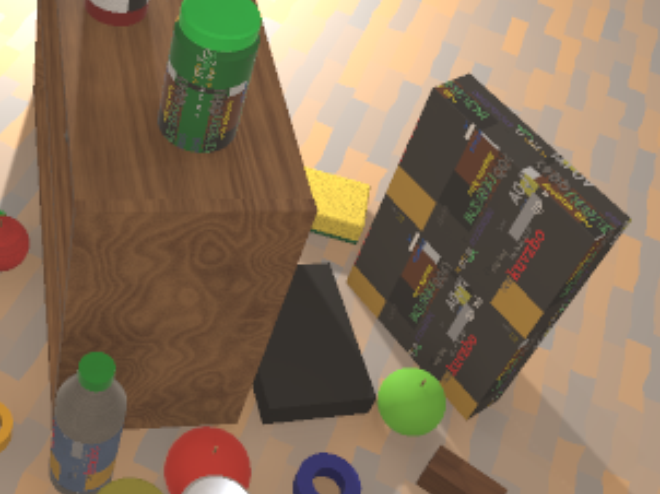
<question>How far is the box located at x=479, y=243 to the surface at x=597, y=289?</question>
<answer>34 centimetres</answer>
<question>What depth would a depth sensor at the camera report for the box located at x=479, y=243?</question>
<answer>97 centimetres</answer>
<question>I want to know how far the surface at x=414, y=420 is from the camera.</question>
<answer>102 centimetres</answer>
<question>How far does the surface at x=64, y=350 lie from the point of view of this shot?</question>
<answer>84 centimetres</answer>
